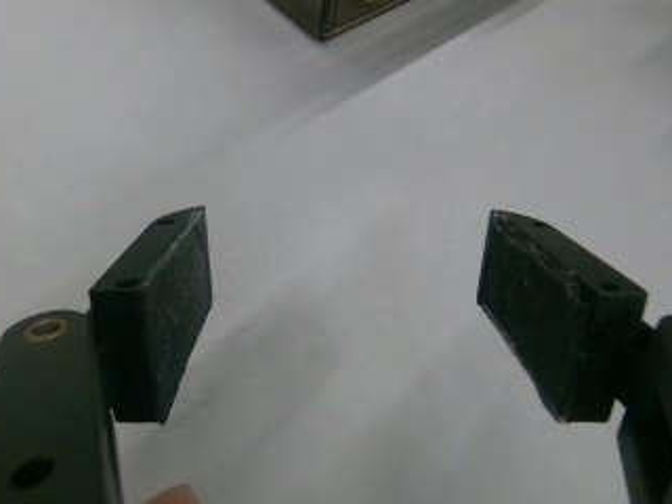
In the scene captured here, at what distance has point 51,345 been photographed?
6.6 centimetres

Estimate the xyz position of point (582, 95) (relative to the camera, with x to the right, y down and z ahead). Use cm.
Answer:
(10.7, -6.8, 20.2)

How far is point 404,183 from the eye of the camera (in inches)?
6.57

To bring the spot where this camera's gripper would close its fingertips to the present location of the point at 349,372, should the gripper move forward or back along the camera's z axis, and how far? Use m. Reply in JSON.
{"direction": "forward", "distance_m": 0.024}

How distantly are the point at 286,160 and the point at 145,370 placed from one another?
0.107m

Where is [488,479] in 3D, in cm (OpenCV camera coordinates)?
(4.1, 6.1, 12.3)

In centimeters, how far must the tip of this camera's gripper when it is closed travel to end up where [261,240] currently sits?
4.8

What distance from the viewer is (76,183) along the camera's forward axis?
15.0 cm

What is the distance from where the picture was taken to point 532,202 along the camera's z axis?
17.1 centimetres

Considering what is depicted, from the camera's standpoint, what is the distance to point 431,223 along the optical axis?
160 mm

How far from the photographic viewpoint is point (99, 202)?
148 millimetres

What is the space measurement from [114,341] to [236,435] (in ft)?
0.196

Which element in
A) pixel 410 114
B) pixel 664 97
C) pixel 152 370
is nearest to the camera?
pixel 152 370

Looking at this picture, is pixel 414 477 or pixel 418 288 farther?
pixel 418 288

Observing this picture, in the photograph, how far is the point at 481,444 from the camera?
0.417ft

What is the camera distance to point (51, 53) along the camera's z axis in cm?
17.6

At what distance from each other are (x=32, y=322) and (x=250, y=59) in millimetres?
149

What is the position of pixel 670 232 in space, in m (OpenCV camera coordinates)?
(0.123, -0.007, 0.172)

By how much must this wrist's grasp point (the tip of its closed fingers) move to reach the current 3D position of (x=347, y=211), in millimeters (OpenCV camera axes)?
(4, -10, 50)

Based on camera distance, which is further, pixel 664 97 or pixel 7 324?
pixel 664 97

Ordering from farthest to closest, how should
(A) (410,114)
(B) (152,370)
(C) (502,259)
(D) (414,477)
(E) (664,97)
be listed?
(E) (664,97) > (A) (410,114) > (D) (414,477) > (C) (502,259) > (B) (152,370)

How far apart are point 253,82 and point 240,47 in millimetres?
22

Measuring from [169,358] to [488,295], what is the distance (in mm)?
69

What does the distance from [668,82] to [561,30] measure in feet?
0.175

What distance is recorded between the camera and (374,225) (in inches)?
6.17

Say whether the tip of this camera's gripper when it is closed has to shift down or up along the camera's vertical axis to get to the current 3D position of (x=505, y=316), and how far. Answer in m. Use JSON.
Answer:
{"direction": "down", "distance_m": 0.018}
